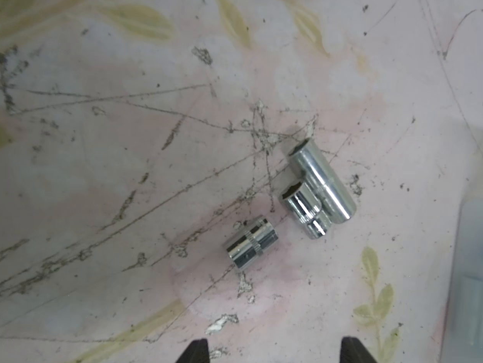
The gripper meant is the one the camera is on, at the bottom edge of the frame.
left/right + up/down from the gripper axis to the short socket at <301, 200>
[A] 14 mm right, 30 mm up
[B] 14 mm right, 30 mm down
A
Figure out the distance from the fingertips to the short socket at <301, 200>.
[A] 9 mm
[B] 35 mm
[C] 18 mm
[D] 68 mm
D
